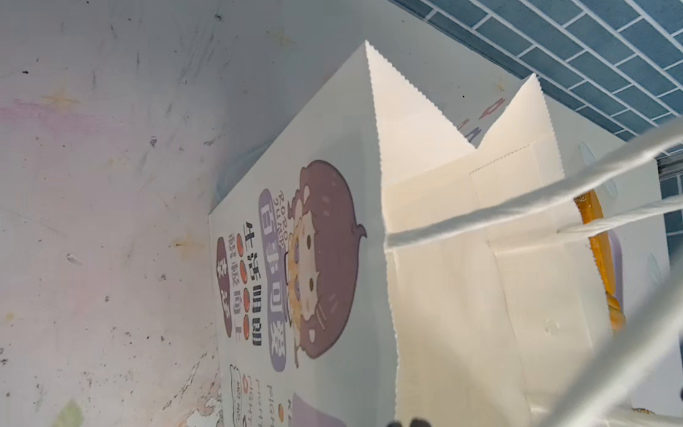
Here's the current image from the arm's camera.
* **depth at the surface at (182, 106):** 392mm
* **depth reading for the surface at (36, 166):** 341mm
* **shallower of the surface at (129, 142) and the surface at (584, 109):** The surface at (129, 142)
* **viewer distance to the surface at (202, 39):** 413mm
* **the surface at (178, 316) range from camera:** 358mm
